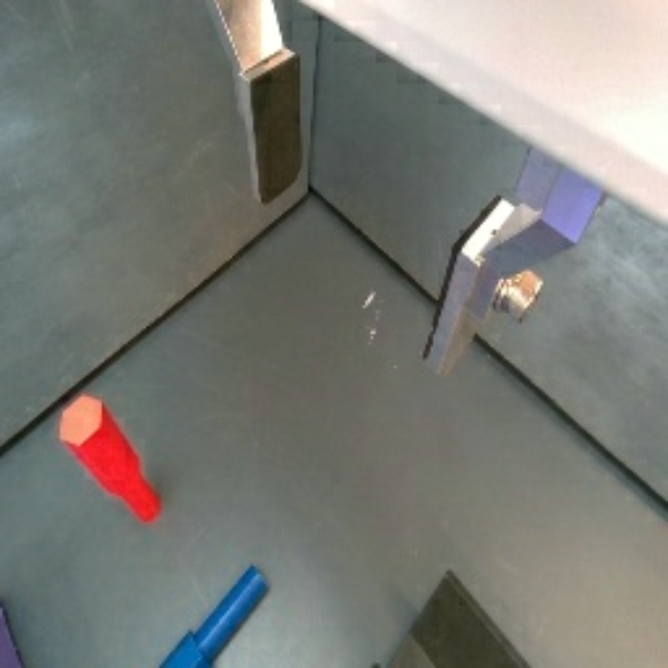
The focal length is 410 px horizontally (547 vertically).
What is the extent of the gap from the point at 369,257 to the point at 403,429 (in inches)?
5.52

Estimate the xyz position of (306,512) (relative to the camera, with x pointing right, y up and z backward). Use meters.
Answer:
(-0.014, -0.093, -0.289)

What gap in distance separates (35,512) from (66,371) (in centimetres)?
8.1

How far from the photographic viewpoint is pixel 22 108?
0.30m

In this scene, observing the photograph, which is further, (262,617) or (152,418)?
(152,418)

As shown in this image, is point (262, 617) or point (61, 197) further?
point (61, 197)

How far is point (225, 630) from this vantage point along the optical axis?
24.2 centimetres

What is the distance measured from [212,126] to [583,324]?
33.4 cm

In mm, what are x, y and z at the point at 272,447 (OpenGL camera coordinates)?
(-41, -63, -311)

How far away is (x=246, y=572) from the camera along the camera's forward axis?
256mm

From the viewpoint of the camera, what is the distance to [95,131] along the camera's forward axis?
1.047 feet

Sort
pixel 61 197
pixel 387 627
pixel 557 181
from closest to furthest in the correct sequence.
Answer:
1. pixel 557 181
2. pixel 387 627
3. pixel 61 197

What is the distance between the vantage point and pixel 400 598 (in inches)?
10.39

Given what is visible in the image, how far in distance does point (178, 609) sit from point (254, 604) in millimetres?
51

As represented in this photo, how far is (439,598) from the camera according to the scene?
0.24 m

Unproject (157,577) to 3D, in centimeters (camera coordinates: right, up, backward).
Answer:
(-11.2, -12.0, -26.9)

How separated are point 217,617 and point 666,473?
31.2cm

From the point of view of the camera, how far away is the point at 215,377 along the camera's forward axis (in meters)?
0.34

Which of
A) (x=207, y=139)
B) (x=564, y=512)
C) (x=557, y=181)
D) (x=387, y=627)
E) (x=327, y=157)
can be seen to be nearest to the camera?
(x=557, y=181)

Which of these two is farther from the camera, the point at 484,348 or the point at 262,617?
the point at 484,348

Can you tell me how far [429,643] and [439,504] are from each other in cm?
7.1

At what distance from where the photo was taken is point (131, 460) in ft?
0.80

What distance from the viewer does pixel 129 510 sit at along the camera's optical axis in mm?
290
